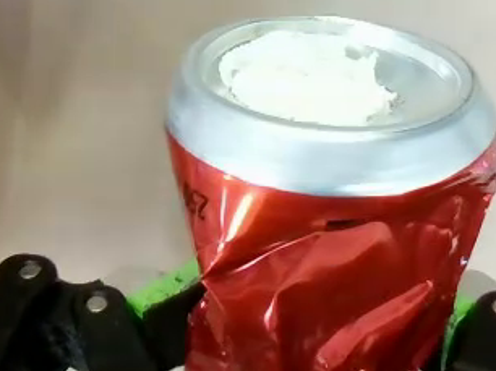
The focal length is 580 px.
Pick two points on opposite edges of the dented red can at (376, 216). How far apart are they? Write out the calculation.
Actual span ≈ 5.5 cm
Endpoints: (190, 223), (485, 212)
Apparent span = √((485 - 190)² + (223 - 212)²) = 295 px
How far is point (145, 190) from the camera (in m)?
0.172
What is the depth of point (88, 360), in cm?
8.9
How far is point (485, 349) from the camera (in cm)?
9.0
